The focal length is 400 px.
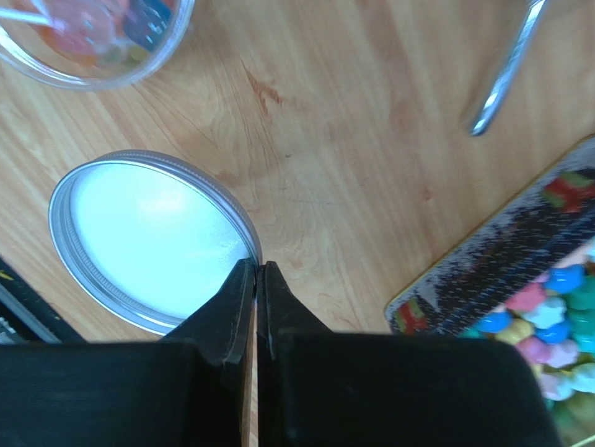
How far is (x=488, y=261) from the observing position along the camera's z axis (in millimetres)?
238

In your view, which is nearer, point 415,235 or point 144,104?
point 144,104

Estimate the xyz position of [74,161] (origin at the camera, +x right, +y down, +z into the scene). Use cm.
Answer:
(-12.8, -3.5, 21.6)

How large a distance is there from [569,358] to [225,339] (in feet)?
1.004

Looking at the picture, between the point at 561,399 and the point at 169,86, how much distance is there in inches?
13.88

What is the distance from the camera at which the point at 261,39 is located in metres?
0.194

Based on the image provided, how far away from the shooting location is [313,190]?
0.780 feet

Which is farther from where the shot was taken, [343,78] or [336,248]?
[336,248]

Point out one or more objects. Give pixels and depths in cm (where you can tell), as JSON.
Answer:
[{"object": "thin metal rod", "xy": [506, 74], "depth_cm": 19.3}, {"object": "small clear jar", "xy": [87, 23]}]

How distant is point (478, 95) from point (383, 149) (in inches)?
2.12

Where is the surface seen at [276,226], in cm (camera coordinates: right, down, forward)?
(-1.3, 0.2, 24.8)

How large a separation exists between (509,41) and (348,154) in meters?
0.093

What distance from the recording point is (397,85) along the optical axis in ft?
0.693

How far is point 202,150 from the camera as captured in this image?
8.63 inches

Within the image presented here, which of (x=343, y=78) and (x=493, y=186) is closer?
(x=343, y=78)

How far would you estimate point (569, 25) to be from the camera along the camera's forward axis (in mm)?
205

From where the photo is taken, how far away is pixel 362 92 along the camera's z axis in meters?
0.212

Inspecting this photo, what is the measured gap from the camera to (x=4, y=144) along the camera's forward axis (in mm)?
207
